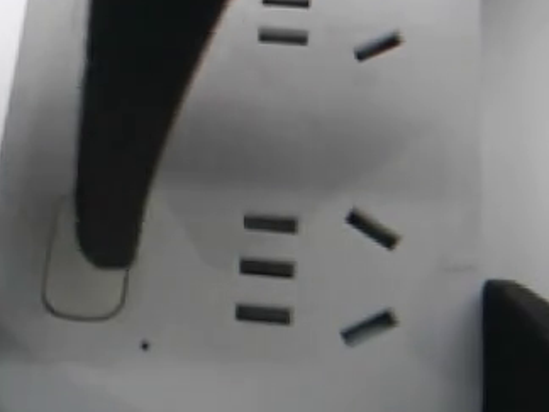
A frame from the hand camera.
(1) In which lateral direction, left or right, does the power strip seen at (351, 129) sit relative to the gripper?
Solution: right
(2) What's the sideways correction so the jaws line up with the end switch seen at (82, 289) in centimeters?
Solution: 1.8cm left
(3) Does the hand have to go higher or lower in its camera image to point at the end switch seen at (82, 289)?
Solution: up
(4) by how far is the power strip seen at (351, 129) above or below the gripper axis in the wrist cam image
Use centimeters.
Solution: 3.7cm up
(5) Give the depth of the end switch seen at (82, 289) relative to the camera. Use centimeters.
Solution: 10.5cm
